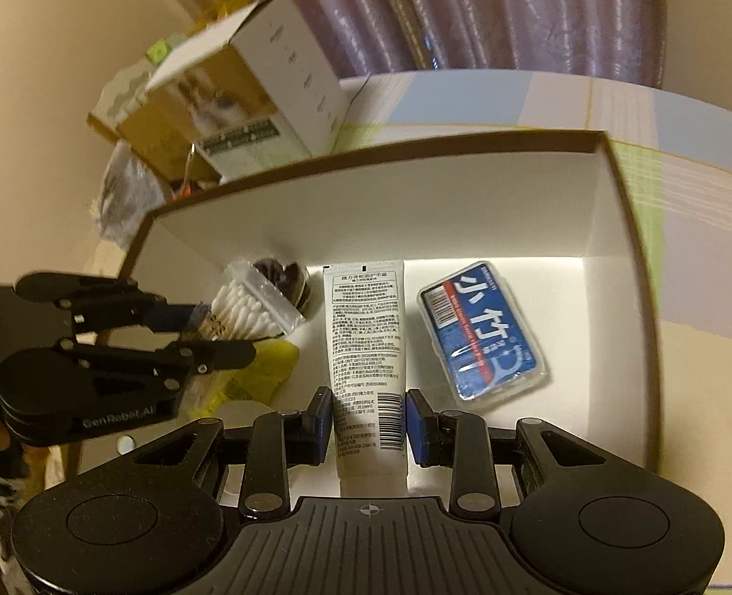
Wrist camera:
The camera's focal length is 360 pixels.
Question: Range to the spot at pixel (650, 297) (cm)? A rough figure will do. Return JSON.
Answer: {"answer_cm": 10}

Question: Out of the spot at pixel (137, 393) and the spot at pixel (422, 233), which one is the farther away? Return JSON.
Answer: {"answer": "spot at pixel (422, 233)"}

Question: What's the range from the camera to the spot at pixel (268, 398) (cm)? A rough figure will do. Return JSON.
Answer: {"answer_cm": 27}

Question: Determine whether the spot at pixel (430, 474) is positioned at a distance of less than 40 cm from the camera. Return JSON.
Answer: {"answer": true}

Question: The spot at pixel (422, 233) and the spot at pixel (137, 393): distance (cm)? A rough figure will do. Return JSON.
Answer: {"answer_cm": 20}

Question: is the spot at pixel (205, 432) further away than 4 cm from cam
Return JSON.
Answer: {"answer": true}

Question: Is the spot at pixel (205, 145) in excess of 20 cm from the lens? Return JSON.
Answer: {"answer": true}

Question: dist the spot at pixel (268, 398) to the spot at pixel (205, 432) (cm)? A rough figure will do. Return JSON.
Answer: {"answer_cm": 20}

